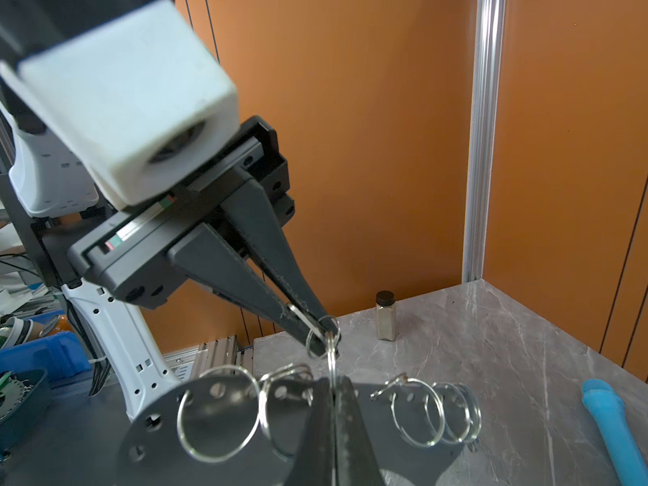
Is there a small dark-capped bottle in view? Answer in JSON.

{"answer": true}

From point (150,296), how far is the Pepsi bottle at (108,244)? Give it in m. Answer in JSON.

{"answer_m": null}

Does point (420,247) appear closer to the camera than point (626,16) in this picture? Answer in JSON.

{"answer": false}

